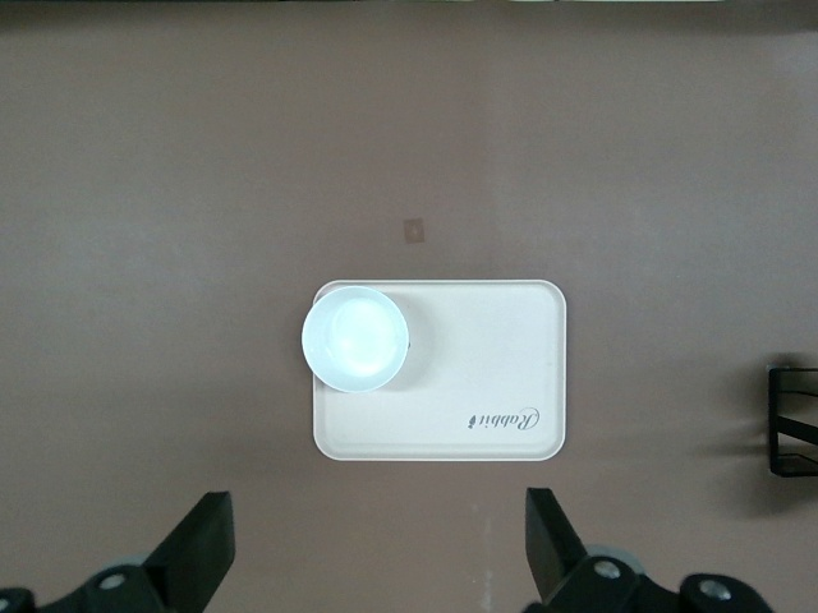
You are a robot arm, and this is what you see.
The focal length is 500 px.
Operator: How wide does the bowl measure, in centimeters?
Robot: 12.0 cm or so.
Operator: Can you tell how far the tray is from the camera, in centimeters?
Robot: It's roughly 60.5 cm from the lens.
